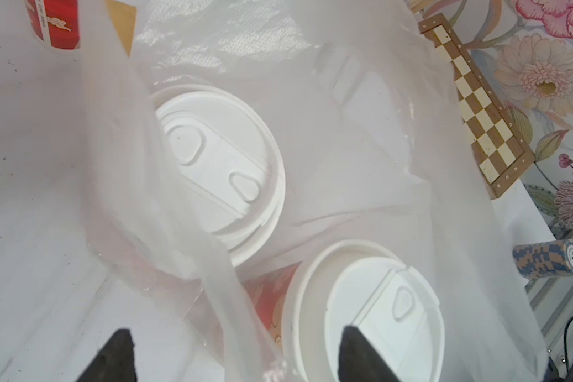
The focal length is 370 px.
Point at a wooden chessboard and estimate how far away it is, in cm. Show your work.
Position in the image: (504, 155)
Edges: (438, 15), (515, 181)
Size in the image = sqrt((515 - 438)^2 + (181 - 15)^2) = 183 px
Real size ≈ 24.5 cm
Distance from the camera = focal length * real size / size in the image = 370 * 24.5 / 183 = 49.5 cm
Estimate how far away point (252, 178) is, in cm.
18.6
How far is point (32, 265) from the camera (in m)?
0.29
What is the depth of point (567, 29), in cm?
51.1
